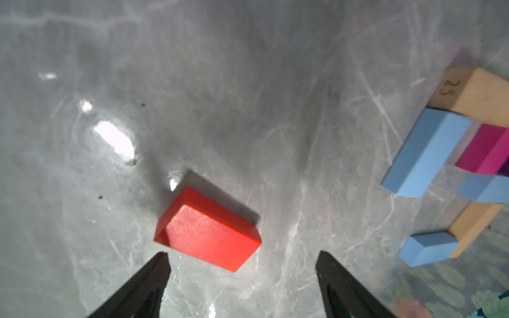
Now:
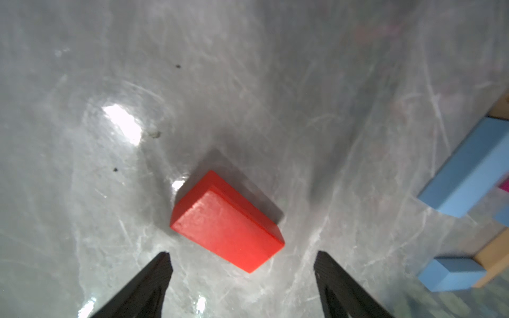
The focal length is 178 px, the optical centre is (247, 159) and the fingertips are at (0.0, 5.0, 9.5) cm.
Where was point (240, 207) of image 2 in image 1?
[215, 216]
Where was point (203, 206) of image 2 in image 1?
[180, 219]
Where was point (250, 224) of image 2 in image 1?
[226, 229]
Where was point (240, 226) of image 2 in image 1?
[217, 232]
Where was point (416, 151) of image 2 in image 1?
[370, 145]
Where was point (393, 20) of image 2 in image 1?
[325, 41]
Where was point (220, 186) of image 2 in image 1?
[194, 199]
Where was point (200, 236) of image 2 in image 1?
[182, 245]
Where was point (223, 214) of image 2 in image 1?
[200, 223]
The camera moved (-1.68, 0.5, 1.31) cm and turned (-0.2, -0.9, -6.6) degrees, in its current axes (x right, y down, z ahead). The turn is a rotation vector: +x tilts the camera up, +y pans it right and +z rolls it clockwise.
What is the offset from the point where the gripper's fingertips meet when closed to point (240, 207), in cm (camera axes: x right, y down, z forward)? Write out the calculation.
Same point in image 1: (215, 216)
Lens distortion: small
Without the rotation = (215, 216) rotated by (0.2, 0.9, 6.6) degrees = (212, 211)
Disparity in x = 212 - 240 = -28 px
Pixels from centre = 212 - 247 = -35 px
Depth = (focal length × move right - pixels from centre × move ahead) / disparity = (178 × (-1.68) - (-35) × 1.31) / (-28) = (-299.04 - (-45.85)) / (-28) = -253.19 / (-28) = 9.0 cm
Right of the camera = (x - centre x) × depth / focal length = (240 - 247) × 9.0 / 178 = -0.4 cm
Down from the camera = (y - centre y) × depth / focal length = (207 - 159) × 9.0 / 178 = 2.4 cm
Offset = (right, down, depth) - fingertips = (-0.4, 2.4, 9.0) - (0.0, 5.0, 9.5) = (-0.4, -2.6, -0.5) cm
Would the fingertips close on that exact spot? no
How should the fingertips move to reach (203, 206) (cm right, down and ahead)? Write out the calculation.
Same point in image 1: (180, 219)
Lens distortion: small
Without the rotation = (180, 219) rotated by (0.2, 0.9, 6.6) degrees = (177, 210)
Disparity in x = 177 - 203 = -26 px
Pixels from centre = 177 - 247 = -70 px
Depth = (focal length × move right - pixels from centre × move ahead) / disparity = (178 × (-1.68) - (-70) × 1.31) / (-26) = (-299.04 - (-91.7)) / (-26) = -207.34 / (-26) = 8.0 cm
Right of the camera ≈ -2.0 cm
Down from the camera ≈ 1.9 cm
Offset = (right, down, depth) - fingertips = (-2.0, 1.9, 8.0) - (0.0, 5.0, 9.5) = (-2.0, -3.1, -1.5) cm
Would the fingertips close on that exact spot? no
